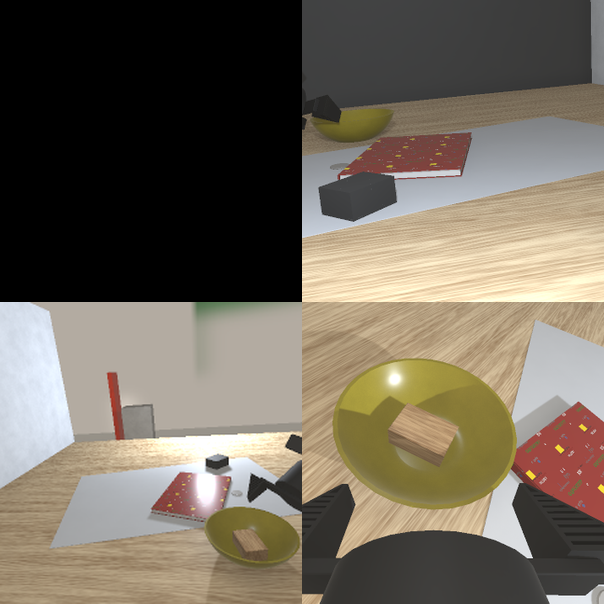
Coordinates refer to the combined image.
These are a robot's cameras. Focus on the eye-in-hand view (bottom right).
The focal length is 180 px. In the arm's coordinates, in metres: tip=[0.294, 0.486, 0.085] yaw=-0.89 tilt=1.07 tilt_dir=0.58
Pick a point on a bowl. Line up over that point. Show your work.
Bowl: at (442, 397)
Where the gripper would land if lowered straight down: (429, 499)
Error right in the image ≈ 0.014 m
Error up in the image ≈ 0.108 m
Image right, in the arm's axes = (cos(yaw), sin(yaw)) = (cos(-0.89), sin(-0.89)) = (0.629, -0.777)
Image up, in the arm's axes = (-sin(yaw), cos(yaw)) = (0.777, 0.629)
Move = error right · image right + error up · image up = 0.014 · (0.629, -0.777) + 0.108 · (0.777, 0.629) = (0.093, 0.057) m
Target = tip + move = (0.294, 0.486) + (0.093, 0.057) = (0.387, 0.543) m
Distance to move = √(0.093² + 0.057²) = 0.109 m
Lined up to begin with (within 0.02 m)? 0.109 ≥ 0.02, so no
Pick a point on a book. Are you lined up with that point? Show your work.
Book: at (591, 478)
Where the gripper would land if lowered straight down: (429, 499)
Error right in the image ≈ 0.161 m
Error up in the image ≈ 0.032 m
Image right, in the arm's axes = (cos(yaw), sin(yaw)) = (cos(-0.89), sin(-0.89)) = (0.629, -0.777)
Image up, in the arm's axes = (-sin(yaw), cos(yaw)) = (0.777, 0.629)
Move = error right · image right + error up · image up = 0.161 · (0.629, -0.777) + 0.032 · (0.777, 0.629) = (0.126, -0.105) m
Target = tip + move = (0.294, 0.486) + (0.126, -0.105) = (0.420, 0.381) m
Distance to move = √(0.126² + (-0.105)²) = 0.164 m
Lined up (within 0.02 m)? 0.164 ≥ 0.02, so no
